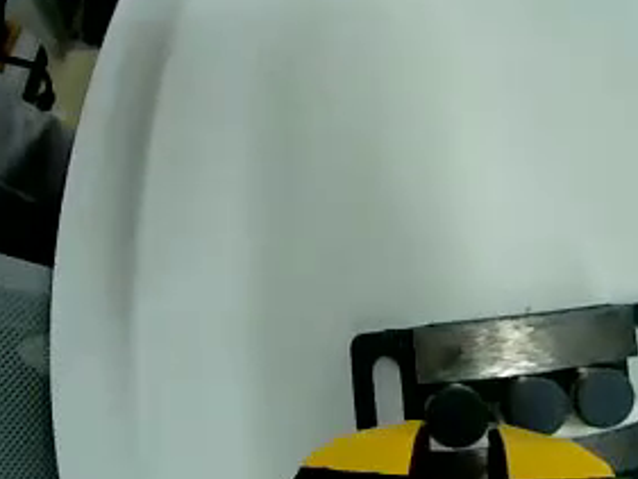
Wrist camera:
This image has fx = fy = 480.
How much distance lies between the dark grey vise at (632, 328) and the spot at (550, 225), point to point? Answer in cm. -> Straight line: 7 centimeters.
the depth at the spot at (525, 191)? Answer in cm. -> Its depth is about 21 centimeters.
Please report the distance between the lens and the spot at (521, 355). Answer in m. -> Around 0.15 meters.
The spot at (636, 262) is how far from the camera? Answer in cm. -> That's 18 centimeters.
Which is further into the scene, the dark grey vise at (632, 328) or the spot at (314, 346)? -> The spot at (314, 346) sits farther back.
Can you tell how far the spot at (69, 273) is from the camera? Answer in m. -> 0.26 meters, roughly.
